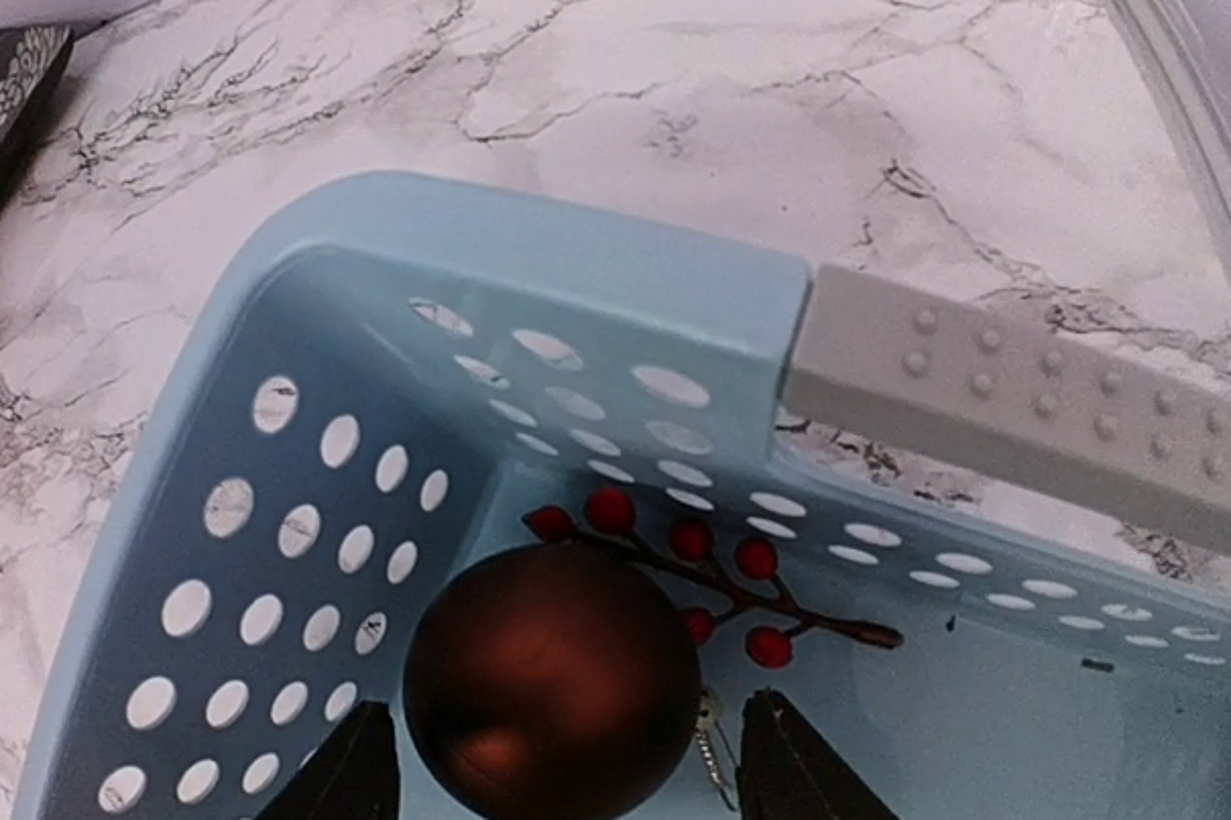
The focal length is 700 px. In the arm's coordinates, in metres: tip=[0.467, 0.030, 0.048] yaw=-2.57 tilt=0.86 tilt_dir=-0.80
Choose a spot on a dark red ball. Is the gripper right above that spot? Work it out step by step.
Dark red ball: pixel (550, 672)
Where the gripper would land: (570, 736)
Error right in the picture ≈ -0.002 m
Error up in the picture ≈ 0.011 m
Picture right, in the arm's axes = (cos(yaw), sin(yaw)) = (cos(-2.57), sin(-2.57)) = (-0.841, -0.541)
Picture up, in the arm's axes = (-sin(yaw), cos(yaw)) = (0.541, -0.841)
Move = error right × picture right + error up × picture up = -0.002 × (-0.841, -0.541) + 0.011 × (0.541, -0.841) = (0.008, -0.008) m
New position = tip + move = (0.467, 0.030) + (0.008, -0.008) = (0.475, 0.022) m
Distance to move = √(0.008² + (-0.008)²) = 0.011 m
Lined up (within 0.02 m)? 0.011 < 0.02, so yes
